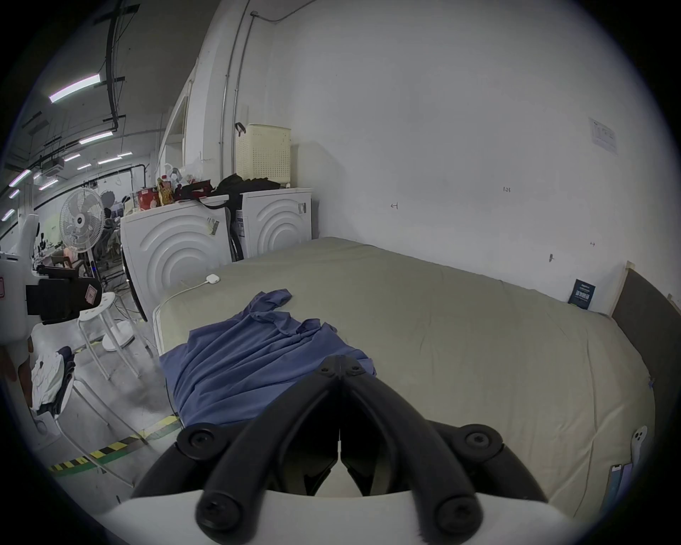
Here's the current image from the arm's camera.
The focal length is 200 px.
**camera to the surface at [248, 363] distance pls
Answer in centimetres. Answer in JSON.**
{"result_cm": 36.8}

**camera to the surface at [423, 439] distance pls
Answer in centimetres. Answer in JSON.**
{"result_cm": 4.4}

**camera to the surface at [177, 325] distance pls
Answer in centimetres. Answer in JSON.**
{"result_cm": 46.7}

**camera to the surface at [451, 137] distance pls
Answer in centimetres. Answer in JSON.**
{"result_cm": 82.9}

